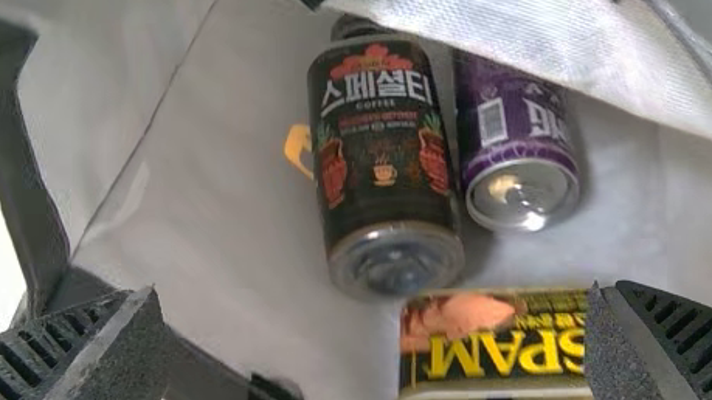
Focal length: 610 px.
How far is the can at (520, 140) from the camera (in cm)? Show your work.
Actual size ≈ 5.3 cm
Opposite edges: (458, 144), (571, 138)
Apparent size = √((571 − 458)² + (144 − 138)²) = 113 px
Distance = focal length × actual size / apparent size = 610 × 5.3 / 113 = 28.6 cm
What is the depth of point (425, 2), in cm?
14.0
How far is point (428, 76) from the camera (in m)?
0.304
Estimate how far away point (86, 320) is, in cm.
9.9
